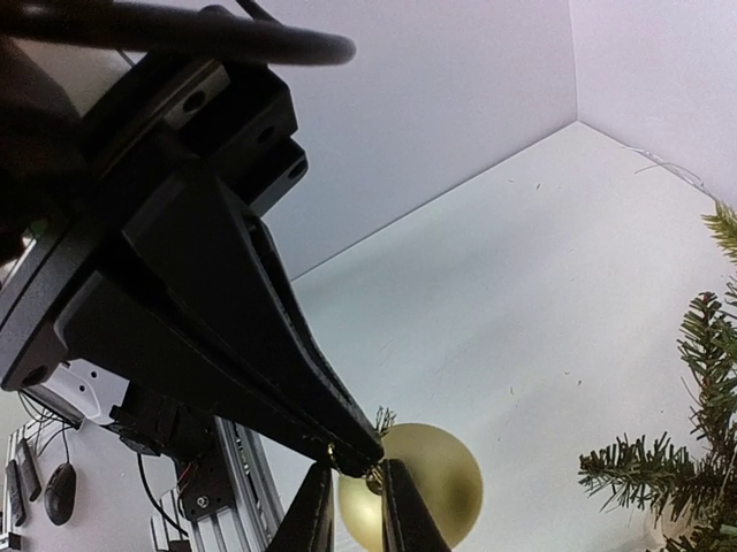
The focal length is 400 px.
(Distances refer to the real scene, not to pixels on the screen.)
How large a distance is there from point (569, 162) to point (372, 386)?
1.505ft

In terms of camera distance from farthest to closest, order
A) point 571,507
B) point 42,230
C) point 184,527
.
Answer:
1. point 184,527
2. point 571,507
3. point 42,230

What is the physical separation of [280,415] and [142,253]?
0.04 metres

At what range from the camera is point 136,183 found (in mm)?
65

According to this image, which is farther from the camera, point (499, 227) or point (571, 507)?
point (499, 227)

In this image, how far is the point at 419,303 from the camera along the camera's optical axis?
48.7 cm

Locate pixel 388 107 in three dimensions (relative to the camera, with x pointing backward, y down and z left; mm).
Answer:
(-480, -219, -37)

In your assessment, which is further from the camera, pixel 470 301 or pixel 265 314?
pixel 470 301

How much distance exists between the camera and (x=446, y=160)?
22.42 inches

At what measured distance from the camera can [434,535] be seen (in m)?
0.06

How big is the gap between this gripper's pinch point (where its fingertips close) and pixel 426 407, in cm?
32.2

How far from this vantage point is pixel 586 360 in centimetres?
36.2

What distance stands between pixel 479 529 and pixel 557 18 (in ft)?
2.28

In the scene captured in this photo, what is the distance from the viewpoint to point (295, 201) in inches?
20.16

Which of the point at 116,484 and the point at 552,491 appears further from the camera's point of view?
the point at 116,484

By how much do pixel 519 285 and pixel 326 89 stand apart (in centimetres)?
33.1

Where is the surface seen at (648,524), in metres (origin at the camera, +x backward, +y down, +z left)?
(-0.230, 0.214, -0.248)

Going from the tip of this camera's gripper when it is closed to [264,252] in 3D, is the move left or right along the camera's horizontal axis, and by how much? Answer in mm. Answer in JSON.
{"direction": "left", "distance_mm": 27}

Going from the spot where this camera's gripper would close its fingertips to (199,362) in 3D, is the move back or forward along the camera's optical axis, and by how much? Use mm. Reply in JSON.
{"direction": "back", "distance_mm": 22}

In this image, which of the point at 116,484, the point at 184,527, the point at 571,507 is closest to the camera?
the point at 571,507

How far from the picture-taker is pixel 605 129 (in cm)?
58.4

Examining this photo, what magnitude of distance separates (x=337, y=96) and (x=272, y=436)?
0.45 m

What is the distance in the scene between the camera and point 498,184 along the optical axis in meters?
0.58

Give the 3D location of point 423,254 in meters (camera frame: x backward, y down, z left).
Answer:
(-0.537, -0.030, -0.086)

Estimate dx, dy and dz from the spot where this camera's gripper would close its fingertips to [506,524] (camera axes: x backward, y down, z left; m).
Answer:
(-0.198, 0.172, -0.132)

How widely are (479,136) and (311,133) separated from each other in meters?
0.27

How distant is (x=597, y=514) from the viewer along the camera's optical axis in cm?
26.5
